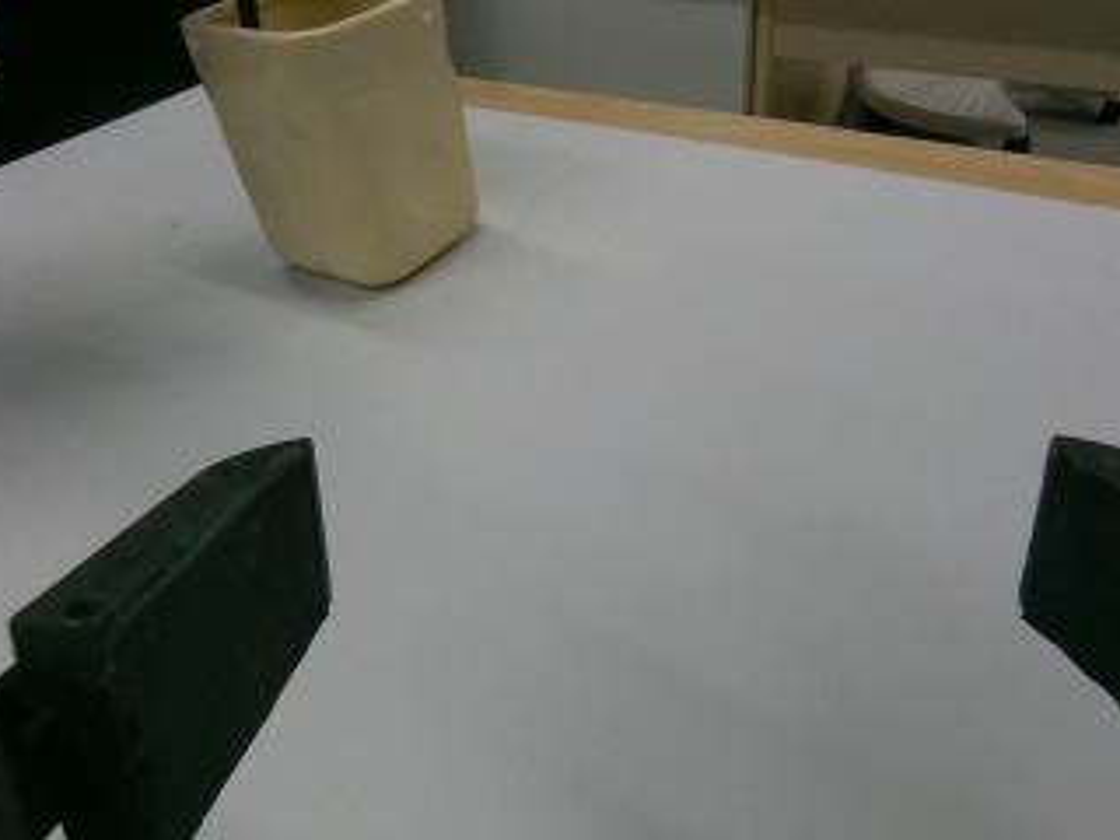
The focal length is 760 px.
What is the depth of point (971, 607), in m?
0.200
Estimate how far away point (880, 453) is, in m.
0.244
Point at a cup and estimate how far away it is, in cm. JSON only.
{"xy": [330, 82], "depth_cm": 27.5}
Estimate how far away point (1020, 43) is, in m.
1.204
